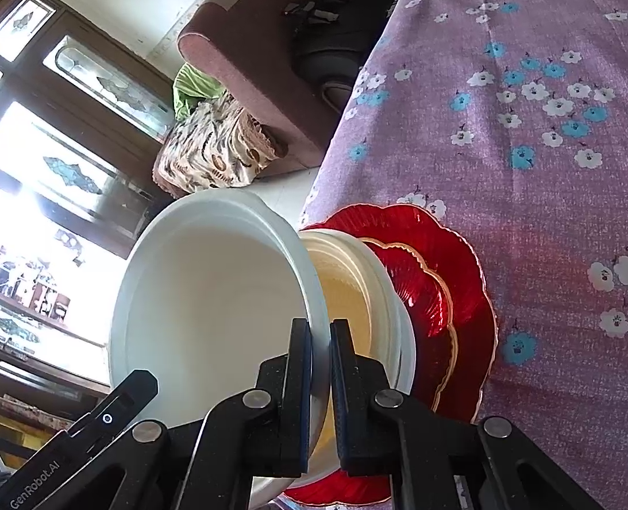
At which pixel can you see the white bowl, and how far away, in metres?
(208, 294), 0.202 metres

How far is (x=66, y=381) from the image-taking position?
5.937 feet

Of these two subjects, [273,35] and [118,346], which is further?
[273,35]

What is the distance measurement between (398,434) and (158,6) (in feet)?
9.867

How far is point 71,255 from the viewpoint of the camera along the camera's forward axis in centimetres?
258.0

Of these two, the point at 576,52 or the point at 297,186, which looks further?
the point at 297,186

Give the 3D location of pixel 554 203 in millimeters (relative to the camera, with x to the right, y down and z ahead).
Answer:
(163, -33, 198)

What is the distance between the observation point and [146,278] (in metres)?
0.197

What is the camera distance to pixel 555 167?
0.205 metres

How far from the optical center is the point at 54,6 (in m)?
1.895

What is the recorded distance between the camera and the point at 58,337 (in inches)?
87.17

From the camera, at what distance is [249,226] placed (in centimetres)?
16.5

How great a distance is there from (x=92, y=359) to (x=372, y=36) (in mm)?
2856

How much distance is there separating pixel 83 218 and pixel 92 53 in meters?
1.492

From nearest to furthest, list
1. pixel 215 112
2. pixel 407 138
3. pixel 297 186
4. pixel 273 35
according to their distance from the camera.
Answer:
pixel 407 138 < pixel 273 35 < pixel 297 186 < pixel 215 112

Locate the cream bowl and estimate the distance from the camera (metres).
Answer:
[347, 294], 0.184 metres

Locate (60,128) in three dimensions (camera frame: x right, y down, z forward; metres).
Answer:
(-2.094, -1.011, 2.210)

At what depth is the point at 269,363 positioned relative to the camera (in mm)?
104

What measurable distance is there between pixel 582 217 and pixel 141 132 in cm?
320.9
